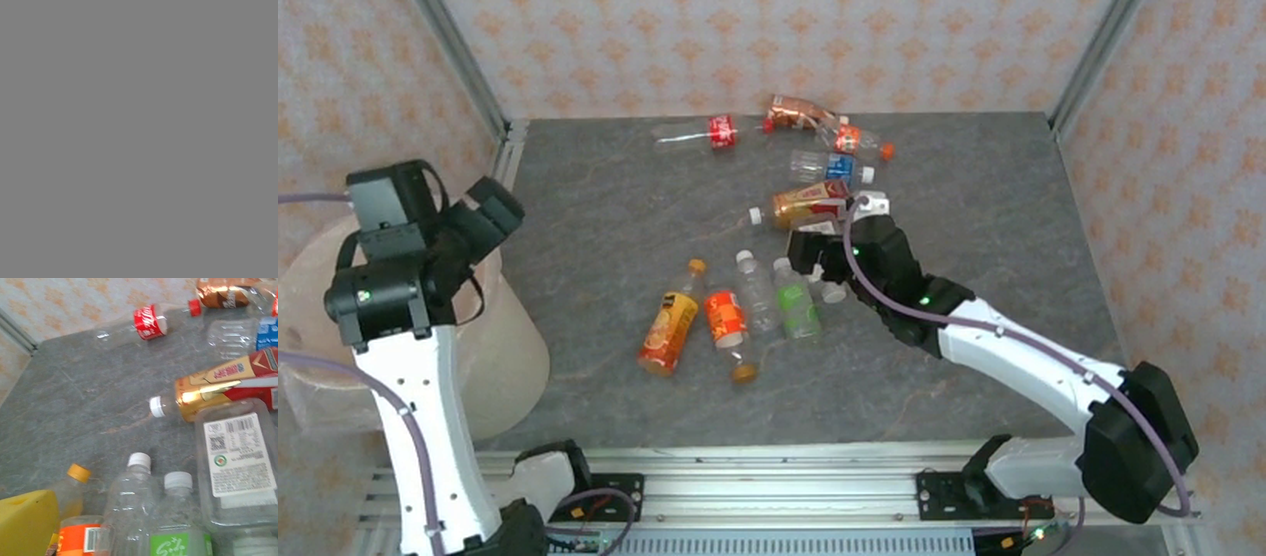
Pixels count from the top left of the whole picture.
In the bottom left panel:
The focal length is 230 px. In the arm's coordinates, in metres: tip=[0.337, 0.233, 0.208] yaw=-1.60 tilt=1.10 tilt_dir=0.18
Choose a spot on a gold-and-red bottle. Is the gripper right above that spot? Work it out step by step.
Gold-and-red bottle: at (232, 384)
Where the gripper would land: (233, 540)
Gap right in the image ~ 0.027 m
Gap up in the image ~ 0.161 m
Image right, in the arm's axes = (cos(yaw), sin(yaw)) = (cos(-1.60), sin(-1.60)) = (-0.029, -1.000)
Image up, in the arm's axes = (-sin(yaw), cos(yaw)) = (1.000, -0.029)
Move = gap right * image right + gap up * image up = 0.027 * (-0.029, -1.000) + 0.161 * (1.000, -0.029) = (0.160, -0.032) m
Target = tip + move = (0.337, 0.233) + (0.160, -0.032) = (0.497, 0.201) m
Distance to move = sqrt(0.160**2 + (-0.032)**2) = 0.163 m
Lined up (within 0.02 m)? 0.163 >= 0.02, so no
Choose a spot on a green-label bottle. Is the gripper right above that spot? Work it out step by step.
Green-label bottle: at (176, 533)
Where the gripper would land: (233, 540)
Gap right in the image ~ -0.048 m
Gap up in the image ~ 0.006 m
Image right, in the arm's axes = (cos(yaw), sin(yaw)) = (cos(-1.60), sin(-1.60)) = (-0.029, -1.000)
Image up, in the arm's axes = (-sin(yaw), cos(yaw)) = (1.000, -0.029)
Move = gap right * image right + gap up * image up = -0.048 * (-0.029, -1.000) + 0.006 * (1.000, -0.029) = (0.007, 0.048) m
Target = tip + move = (0.337, 0.233) + (0.007, 0.048) = (0.344, 0.281) m
Distance to move = sqrt(0.007**2 + 0.048**2) = 0.049 m
Lined up (within 0.02 m)? 0.049 >= 0.02, so no
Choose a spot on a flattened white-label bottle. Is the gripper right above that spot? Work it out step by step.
Flattened white-label bottle: at (240, 463)
Where the gripper would land: (233, 540)
Gap right in the image ~ 0.019 m
Gap up in the image ~ 0.068 m
Image right, in the arm's axes = (cos(yaw), sin(yaw)) = (cos(-1.60), sin(-1.60)) = (-0.029, -1.000)
Image up, in the arm's axes = (-sin(yaw), cos(yaw)) = (1.000, -0.029)
Move = gap right * image right + gap up * image up = 0.019 * (-0.029, -1.000) + 0.068 * (1.000, -0.029) = (0.067, -0.021) m
Target = tip + move = (0.337, 0.233) + (0.067, -0.021) = (0.404, 0.212) m
Distance to move = sqrt(0.067**2 + (-0.021)**2) = 0.070 m
Lined up (within 0.02 m)? 0.070 >= 0.02, so no
